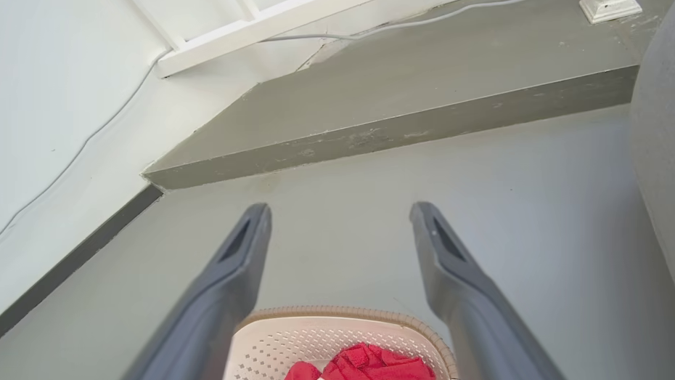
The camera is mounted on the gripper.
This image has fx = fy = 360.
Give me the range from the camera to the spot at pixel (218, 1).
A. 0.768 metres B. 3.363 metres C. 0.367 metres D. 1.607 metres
A
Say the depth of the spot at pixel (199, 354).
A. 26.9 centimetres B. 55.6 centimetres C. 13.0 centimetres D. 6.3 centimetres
D
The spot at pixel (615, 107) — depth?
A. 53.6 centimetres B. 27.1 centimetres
A
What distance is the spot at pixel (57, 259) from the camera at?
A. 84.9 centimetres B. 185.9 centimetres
A
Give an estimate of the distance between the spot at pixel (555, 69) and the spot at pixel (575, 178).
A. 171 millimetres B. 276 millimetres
A
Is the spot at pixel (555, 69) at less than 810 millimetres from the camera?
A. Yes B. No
A
